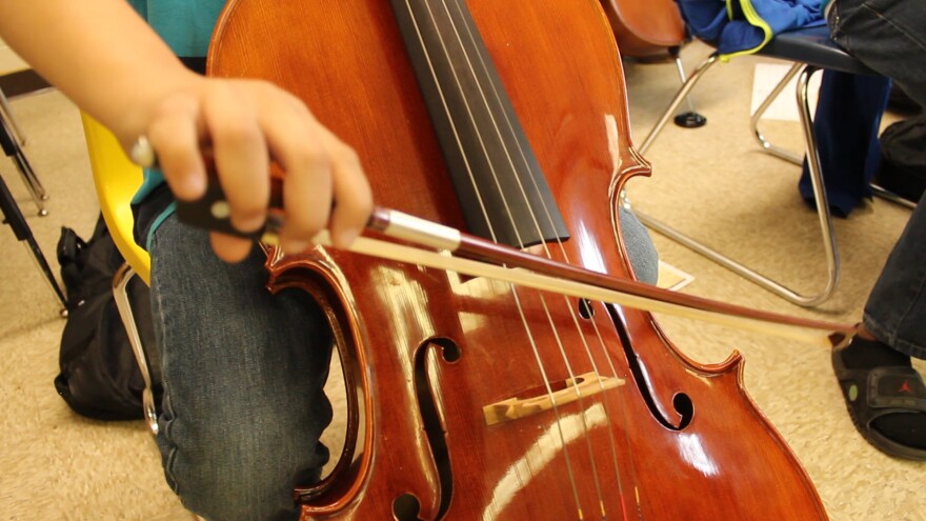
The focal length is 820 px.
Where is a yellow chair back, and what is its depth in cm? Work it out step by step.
Pixel: (117, 193)
Edge pixels: (87, 115), (146, 283)
Size in the image = √((146 - 87)² + (283 - 115)²) = 178 px
Actual size ≈ 21.2 cm
Depth = focal length · actual size / size in the image = 820 · 21.2 / 178 = 97.7 cm
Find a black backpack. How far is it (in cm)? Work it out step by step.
Pixel: (101, 332)
Edge pixels: (97, 222), (114, 418)
Size in the image = √((114 - 97)² + (418 - 222)²) = 197 px
Actual size ≈ 30.4 cm
Depth = focal length · actual size / size in the image = 820 · 30.4 / 197 = 126.5 cm
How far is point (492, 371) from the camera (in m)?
0.708
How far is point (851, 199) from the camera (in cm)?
163.4
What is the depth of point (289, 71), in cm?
79.1
